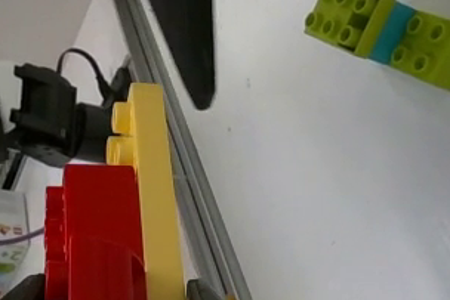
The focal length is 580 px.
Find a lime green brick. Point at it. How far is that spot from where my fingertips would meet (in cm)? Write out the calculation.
Where the fingertips would meet: pixel (117, 289), depth ≈ 14.9 cm
Lime green brick: pixel (438, 48), depth ≈ 28.7 cm
Forward = object depth - fingertip depth = 28.7 - 14.9 = 13.8 cm
Right of the fingertips ≈ 15.5 cm
Down from the fingertips ≈ -10.2 cm
Total distance = √(forward² + right² + down²) = √(13.8² + 15.5² + (-10.2)²) = 23.1 cm
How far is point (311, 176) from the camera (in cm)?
38.6
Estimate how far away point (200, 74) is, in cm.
20.5
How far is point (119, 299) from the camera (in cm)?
12.6
